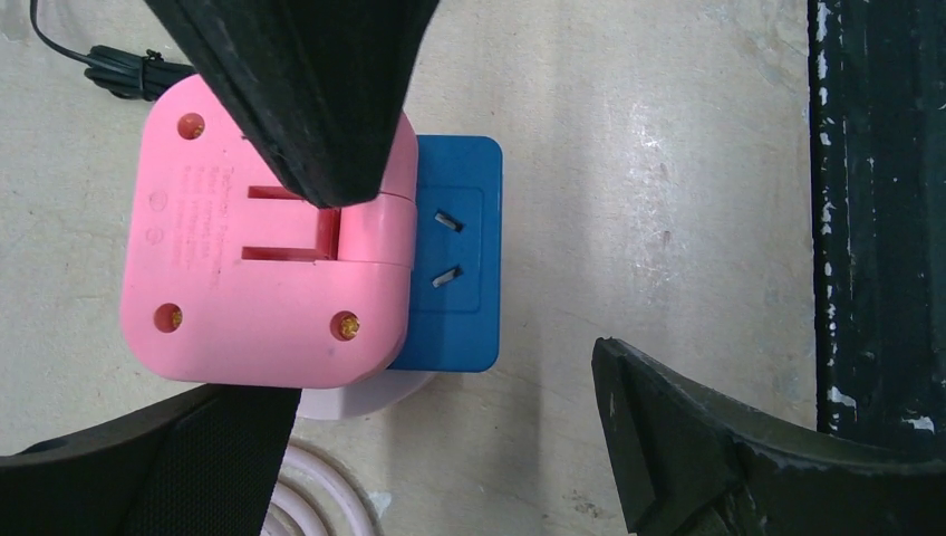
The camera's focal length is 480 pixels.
In a horizontally flipped copy of this photo, is the pink plug block seen at (262, 257) to the right or left of the blue socket block seen at (452, 264)?
=> right
To find the pink plug block seen at (262, 257) in a copy of this photo rotated 180 degrees, should you look on the right or left?
=> right
